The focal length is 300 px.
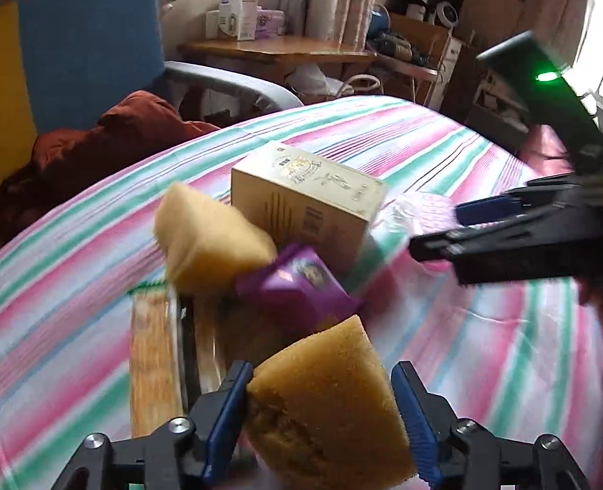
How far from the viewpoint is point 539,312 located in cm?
19.5

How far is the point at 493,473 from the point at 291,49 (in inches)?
37.52

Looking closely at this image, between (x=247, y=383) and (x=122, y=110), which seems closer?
(x=247, y=383)

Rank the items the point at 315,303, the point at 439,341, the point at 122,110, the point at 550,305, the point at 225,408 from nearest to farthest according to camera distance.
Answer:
the point at 225,408 → the point at 315,303 → the point at 439,341 → the point at 550,305 → the point at 122,110

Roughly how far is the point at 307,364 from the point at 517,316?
0.194 m

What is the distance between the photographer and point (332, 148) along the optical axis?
33.5 centimetres

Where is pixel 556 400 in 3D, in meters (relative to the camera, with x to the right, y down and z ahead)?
(0.183, 0.104, 0.136)

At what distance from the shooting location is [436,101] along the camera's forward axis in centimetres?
169.7

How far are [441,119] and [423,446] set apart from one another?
59.3cm

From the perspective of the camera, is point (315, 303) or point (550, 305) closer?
point (315, 303)

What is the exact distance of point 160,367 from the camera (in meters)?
0.127

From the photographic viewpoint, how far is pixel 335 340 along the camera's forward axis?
96mm

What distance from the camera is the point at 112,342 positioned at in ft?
0.479

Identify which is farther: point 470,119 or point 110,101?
point 470,119

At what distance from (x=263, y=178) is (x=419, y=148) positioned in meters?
0.277

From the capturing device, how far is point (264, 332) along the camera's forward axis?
0.164 metres

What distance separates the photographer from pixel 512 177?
0.388 meters

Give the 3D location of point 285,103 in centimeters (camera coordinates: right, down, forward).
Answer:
(-3.1, -25.9, 50.7)

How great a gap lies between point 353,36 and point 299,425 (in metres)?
1.515

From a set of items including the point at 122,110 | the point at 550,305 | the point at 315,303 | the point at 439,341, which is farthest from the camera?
the point at 122,110

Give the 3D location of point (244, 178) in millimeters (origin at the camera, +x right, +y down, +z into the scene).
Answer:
(-38, -45, 197)

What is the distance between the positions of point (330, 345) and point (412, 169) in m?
0.290

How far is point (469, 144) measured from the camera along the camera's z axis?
0.445 m
